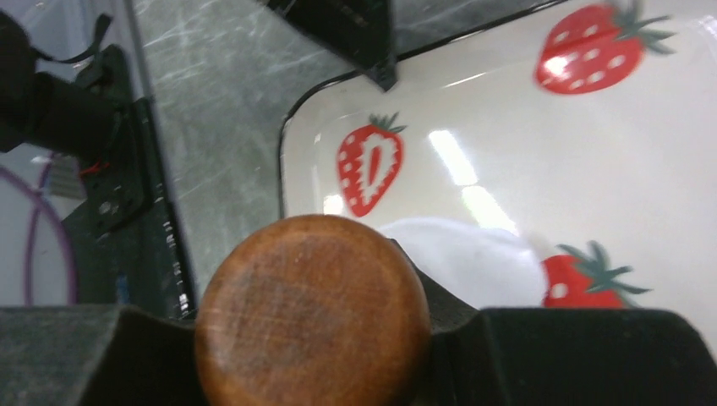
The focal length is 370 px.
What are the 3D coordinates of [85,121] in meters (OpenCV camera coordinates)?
(-0.239, -0.068, 0.311)

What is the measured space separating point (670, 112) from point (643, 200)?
0.046 meters

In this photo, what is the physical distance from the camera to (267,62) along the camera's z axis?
11.72 inches

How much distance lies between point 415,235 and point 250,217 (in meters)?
0.129

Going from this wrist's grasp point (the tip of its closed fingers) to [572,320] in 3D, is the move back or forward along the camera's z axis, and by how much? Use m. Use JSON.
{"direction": "back", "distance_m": 0.116}

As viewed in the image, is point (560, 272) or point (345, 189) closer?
point (560, 272)

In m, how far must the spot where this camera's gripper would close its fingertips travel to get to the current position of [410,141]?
0.103

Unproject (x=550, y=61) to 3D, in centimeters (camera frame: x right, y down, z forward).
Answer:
(10.5, -7.9, 20.5)

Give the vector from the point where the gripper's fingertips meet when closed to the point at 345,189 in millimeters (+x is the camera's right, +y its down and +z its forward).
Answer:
(-7, -27, 91)

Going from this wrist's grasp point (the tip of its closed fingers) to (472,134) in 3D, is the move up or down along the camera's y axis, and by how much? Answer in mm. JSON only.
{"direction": "up", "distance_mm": 57}

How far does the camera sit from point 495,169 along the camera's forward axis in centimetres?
20.4

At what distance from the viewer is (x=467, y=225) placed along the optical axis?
201 mm

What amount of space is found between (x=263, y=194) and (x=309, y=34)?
0.123m

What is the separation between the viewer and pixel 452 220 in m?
0.206

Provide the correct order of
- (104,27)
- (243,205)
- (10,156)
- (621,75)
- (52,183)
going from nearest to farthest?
(621,75) < (243,205) < (104,27) < (52,183) < (10,156)

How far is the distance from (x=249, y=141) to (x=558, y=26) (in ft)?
0.730

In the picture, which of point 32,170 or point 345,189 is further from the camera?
point 32,170

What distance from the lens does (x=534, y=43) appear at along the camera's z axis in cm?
21.0

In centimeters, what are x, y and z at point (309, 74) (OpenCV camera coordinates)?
(-4.2, -9.6, 27.7)

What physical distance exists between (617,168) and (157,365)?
208mm

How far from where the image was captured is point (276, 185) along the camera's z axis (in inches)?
10.54

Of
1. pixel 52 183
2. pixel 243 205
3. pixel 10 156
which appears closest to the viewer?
pixel 243 205

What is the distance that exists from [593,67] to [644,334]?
209 mm

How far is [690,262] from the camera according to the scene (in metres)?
0.162

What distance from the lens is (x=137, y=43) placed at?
0.381 meters

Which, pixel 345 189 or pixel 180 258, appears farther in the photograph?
pixel 180 258

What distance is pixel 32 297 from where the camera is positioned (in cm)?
34.8
